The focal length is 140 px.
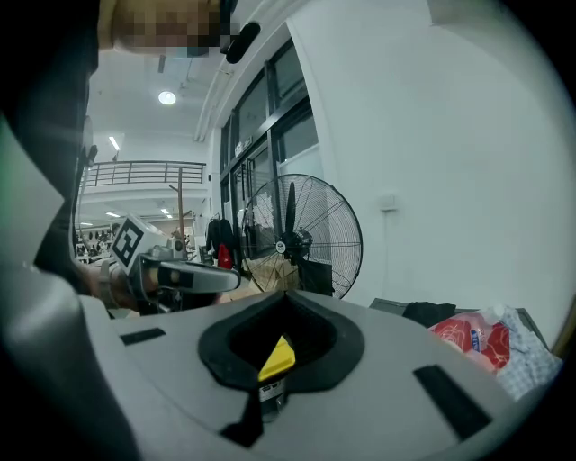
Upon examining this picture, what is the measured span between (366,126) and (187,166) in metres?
5.06

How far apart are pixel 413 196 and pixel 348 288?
1.787 feet

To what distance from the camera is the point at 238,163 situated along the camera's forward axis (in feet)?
8.53

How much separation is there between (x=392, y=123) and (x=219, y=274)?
0.95 m

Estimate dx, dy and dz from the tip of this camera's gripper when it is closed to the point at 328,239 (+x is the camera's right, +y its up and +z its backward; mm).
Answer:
(207, -14, -546)

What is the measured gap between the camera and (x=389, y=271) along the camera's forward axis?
2.040 feet

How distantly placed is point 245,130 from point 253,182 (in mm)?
1353

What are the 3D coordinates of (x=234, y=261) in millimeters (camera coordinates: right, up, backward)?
(-1233, -825, -2917)

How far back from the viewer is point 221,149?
3.55m

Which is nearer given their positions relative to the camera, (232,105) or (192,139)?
(232,105)

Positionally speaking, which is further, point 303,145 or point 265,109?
point 265,109

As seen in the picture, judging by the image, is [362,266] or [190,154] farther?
[190,154]

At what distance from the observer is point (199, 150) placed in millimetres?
3861

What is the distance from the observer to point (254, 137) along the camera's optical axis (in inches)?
78.54

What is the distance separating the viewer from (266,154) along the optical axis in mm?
1926

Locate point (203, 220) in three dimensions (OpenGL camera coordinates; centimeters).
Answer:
(-271.0, 17.1, -392.8)

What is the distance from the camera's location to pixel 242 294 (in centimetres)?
127.5

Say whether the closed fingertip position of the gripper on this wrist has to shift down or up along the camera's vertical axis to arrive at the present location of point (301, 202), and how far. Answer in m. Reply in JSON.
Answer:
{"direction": "up", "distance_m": 0.180}

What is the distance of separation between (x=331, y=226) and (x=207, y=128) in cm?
513.8

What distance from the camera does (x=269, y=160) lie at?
1727 millimetres

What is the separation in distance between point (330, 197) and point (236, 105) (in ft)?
13.40

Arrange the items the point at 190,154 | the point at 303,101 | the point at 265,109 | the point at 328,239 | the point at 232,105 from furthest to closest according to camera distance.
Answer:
the point at 190,154, the point at 232,105, the point at 265,109, the point at 303,101, the point at 328,239

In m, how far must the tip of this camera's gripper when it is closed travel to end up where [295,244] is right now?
0.61

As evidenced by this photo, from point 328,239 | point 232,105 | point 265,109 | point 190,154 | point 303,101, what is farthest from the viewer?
point 190,154

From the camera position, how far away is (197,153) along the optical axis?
3830 mm

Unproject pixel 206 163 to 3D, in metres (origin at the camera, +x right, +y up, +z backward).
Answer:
(-2.806, 2.128, -3.995)

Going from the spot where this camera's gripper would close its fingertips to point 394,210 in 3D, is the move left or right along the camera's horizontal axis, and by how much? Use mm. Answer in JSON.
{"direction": "right", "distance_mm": 551}
